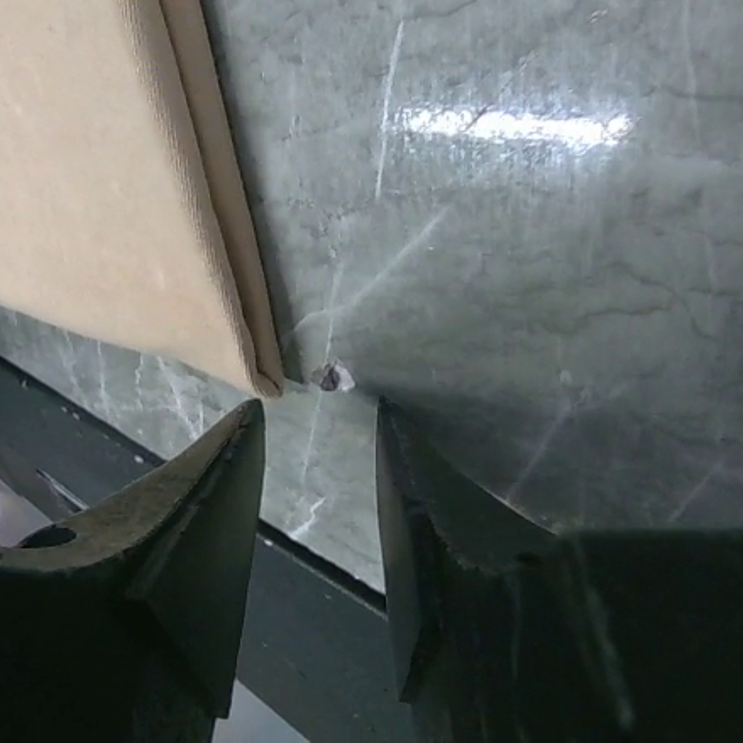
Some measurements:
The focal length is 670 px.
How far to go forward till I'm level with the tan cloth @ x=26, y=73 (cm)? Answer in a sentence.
The approach-axis offset between the TCP and the tan cloth @ x=26, y=73 is 8.2 centimetres.

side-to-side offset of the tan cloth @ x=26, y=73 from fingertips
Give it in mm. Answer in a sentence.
The side offset from the fingertips to the tan cloth @ x=26, y=73 works out to 79 millimetres to the left.

